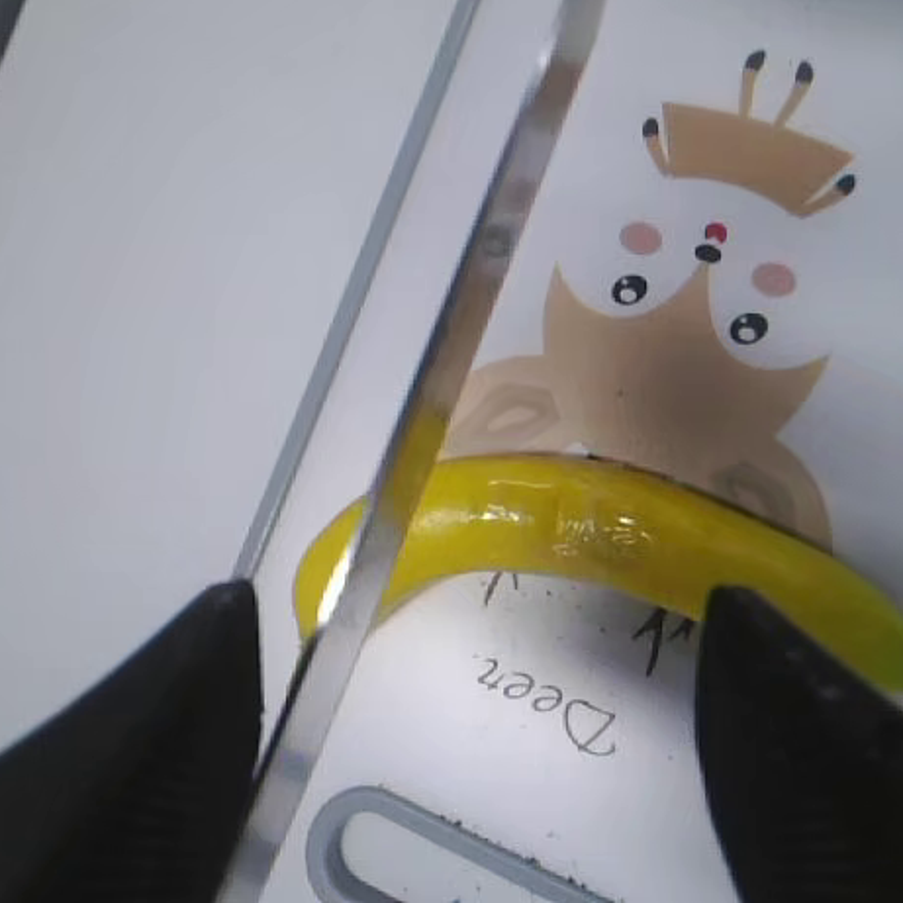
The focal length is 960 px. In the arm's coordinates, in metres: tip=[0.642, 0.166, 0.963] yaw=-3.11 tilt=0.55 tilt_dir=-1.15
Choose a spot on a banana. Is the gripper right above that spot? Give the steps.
Banana: at (612, 541)
Going straight down, the gripper lands at: (605, 595)
Gap right in the image ≈ 0.006 m
Gap up in the image ≈ 0.018 m
Image right, in the arm's axes = (cos(yaw), sin(yaw)) = (cos(-3.11), sin(-3.11)) = (-1.000, -0.032)
Image up, in the arm's axes = (-sin(yaw), cos(yaw)) = (0.032, -1.000)
Move = gap right · image right + gap up · image up = 0.006 · (-1.000, -0.032) + 0.018 · (0.032, -1.000) = (-0.005, -0.018) m
Target = tip + move = (0.642, 0.166) + (-0.005, -0.018) = (0.637, 0.148) m
Distance to move = √((-0.005)² + (-0.018)²) = 0.019 m
Lined up (within 0.02 m)? 0.019 < 0.02, so yes
